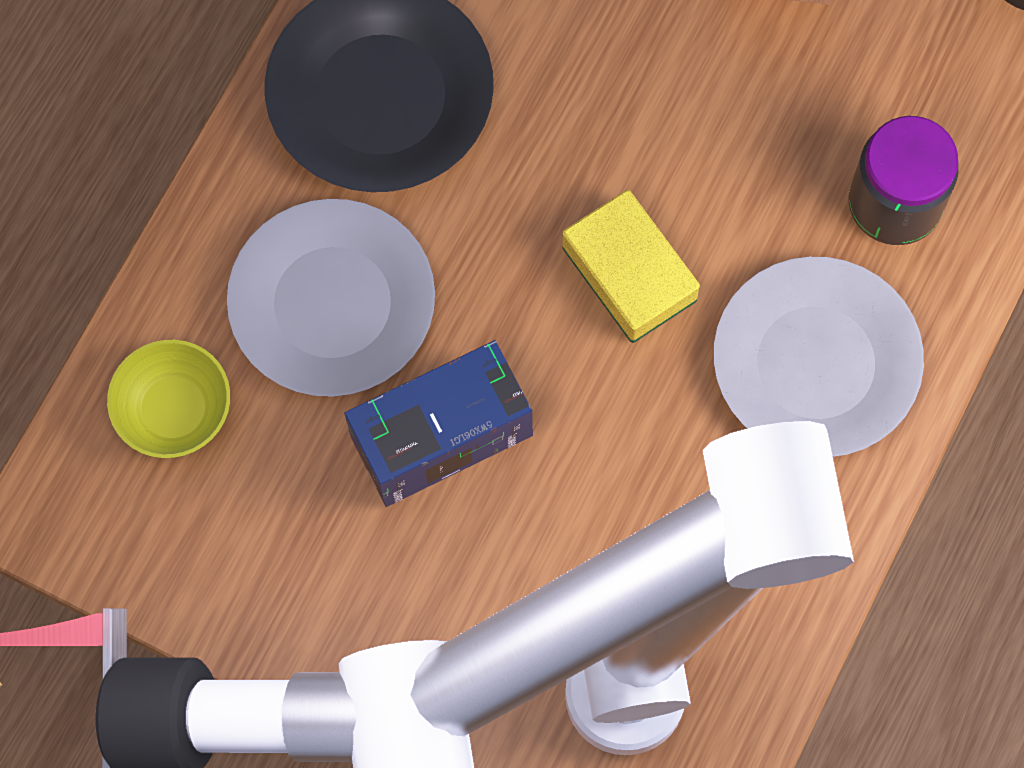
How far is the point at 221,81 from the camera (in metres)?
2.900

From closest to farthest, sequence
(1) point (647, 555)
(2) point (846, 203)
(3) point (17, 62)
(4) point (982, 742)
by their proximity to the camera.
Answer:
(1) point (647, 555) → (2) point (846, 203) → (4) point (982, 742) → (3) point (17, 62)

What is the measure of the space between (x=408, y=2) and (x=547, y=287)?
27.6cm

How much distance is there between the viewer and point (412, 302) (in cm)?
206.3

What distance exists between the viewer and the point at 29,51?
114.69 inches

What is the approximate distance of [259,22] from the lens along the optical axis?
292.1 centimetres

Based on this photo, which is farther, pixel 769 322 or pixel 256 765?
pixel 256 765

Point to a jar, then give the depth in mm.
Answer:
[903,180], 1993 mm

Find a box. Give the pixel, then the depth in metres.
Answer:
(440,423), 1.968 metres

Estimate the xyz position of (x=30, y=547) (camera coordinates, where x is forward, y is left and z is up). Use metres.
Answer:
(2.020, 0.387, -0.131)

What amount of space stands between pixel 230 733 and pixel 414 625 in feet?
1.547

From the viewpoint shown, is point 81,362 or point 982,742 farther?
point 982,742

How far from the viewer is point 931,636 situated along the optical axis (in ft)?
8.883

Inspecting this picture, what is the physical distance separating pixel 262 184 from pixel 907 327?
0.548 m

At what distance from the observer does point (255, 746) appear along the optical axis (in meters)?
1.539

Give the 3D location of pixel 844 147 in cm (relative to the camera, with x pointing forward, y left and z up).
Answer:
(211.2, -27.9, 19.8)

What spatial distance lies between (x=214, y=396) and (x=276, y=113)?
24.8 centimetres

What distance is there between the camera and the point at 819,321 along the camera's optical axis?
2.064 meters

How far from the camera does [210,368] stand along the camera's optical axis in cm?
204.0
